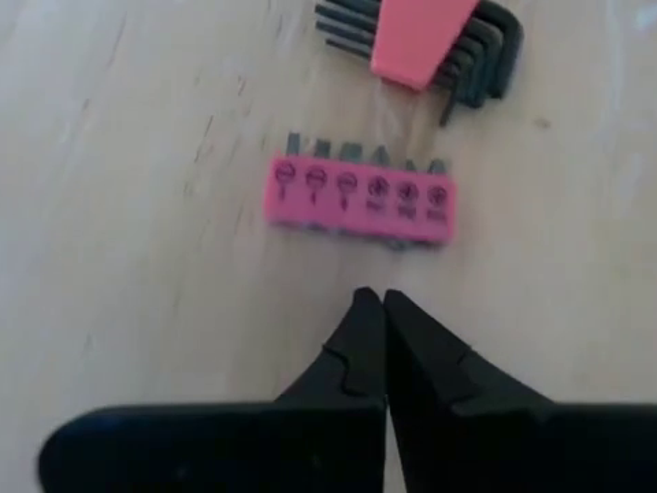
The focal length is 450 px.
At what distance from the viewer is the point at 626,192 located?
0.408ft

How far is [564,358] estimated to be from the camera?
0.117 m

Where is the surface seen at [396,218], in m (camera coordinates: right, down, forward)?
(0.017, -0.007, 0.113)

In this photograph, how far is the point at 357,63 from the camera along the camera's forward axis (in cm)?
12.9

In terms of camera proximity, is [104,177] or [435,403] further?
[104,177]

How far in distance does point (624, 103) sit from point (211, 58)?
124 millimetres

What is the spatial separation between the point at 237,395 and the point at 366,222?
0.055 metres

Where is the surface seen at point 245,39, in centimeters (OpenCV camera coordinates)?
(-2.4, -6.1, 13.0)

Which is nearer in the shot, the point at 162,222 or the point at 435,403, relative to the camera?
the point at 435,403

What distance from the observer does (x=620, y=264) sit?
0.397 feet

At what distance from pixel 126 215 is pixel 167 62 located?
0.046 m

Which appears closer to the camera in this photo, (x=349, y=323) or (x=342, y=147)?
(x=349, y=323)

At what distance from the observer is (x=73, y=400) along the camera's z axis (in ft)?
0.372

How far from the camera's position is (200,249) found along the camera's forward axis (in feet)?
0.394

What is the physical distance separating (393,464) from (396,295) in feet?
0.147

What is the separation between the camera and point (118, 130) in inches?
4.93

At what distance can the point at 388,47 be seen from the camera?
12.4cm

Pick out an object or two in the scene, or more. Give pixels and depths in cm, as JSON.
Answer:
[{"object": "pink bit holder", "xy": [357, 201], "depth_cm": 11.2}]
